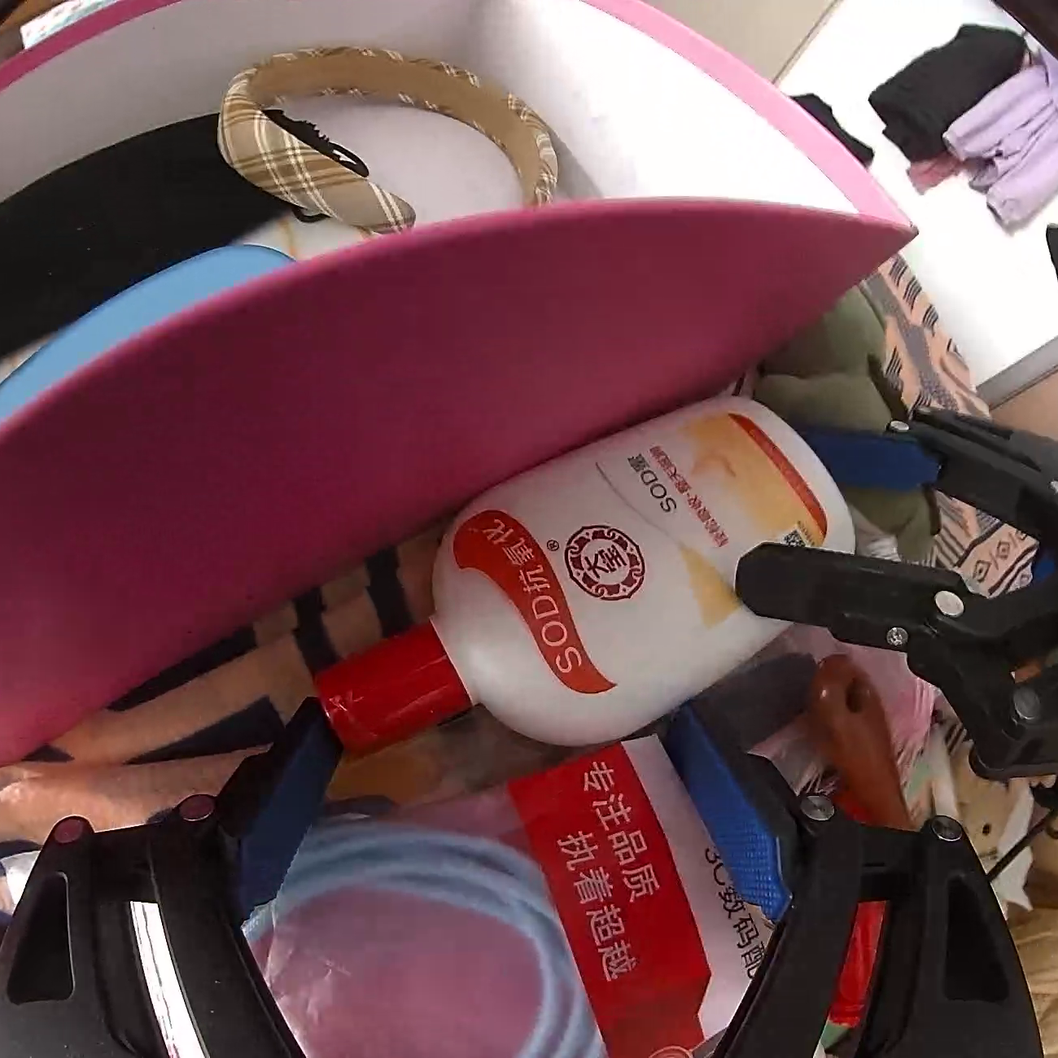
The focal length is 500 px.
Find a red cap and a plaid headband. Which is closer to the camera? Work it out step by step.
Red cap: pixel (390, 701), depth: about 9.7 cm
Plaid headband: pixel (345, 180), depth: about 12.7 cm
Compare the depths: 9.7 < 12.7
Closer to the camera: red cap
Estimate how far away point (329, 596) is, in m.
0.114
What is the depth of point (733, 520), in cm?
10.7
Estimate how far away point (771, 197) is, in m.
0.112
